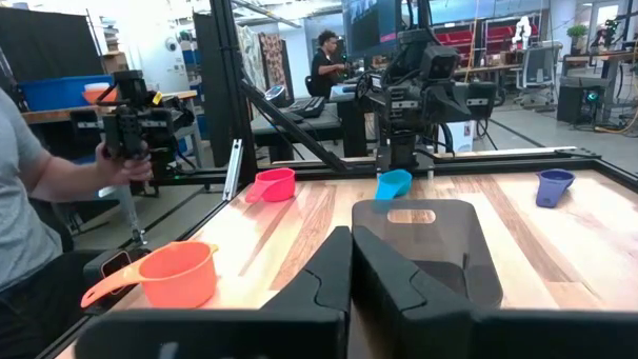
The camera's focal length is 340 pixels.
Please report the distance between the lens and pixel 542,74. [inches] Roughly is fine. 182 inches
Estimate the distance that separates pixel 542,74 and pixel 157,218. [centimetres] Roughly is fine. 504 centimetres
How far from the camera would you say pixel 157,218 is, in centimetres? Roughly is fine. 276 centimetres
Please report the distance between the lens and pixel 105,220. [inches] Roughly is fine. 112 inches
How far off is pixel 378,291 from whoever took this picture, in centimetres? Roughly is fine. 7 centimetres
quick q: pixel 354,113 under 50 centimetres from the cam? No
